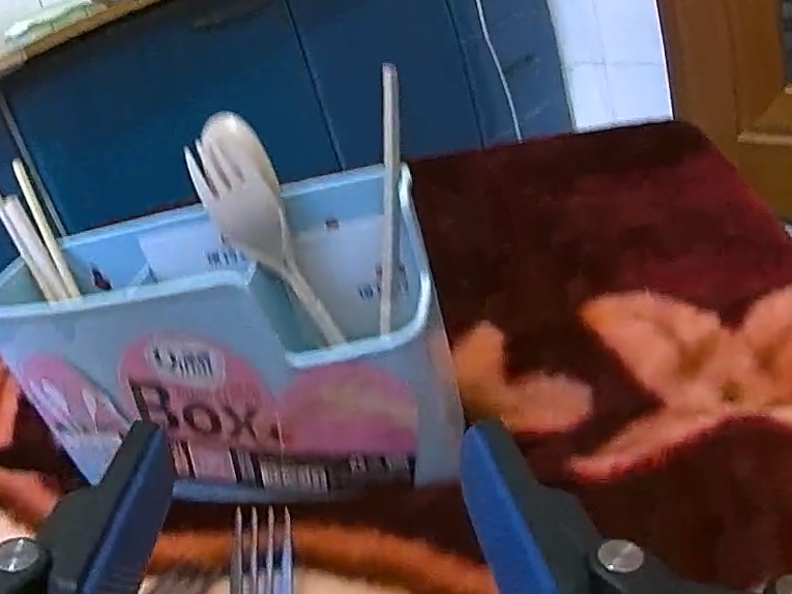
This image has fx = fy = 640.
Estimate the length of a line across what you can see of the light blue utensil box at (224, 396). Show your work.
Real size ~ 12.6 cm
Edges: (183, 209), (248, 500)
Size in pixels = sqrt((248 - 183)**2 + (500 - 209)**2) = 298 px
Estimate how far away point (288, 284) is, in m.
0.26
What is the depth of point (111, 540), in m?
0.08
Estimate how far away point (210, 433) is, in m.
0.24
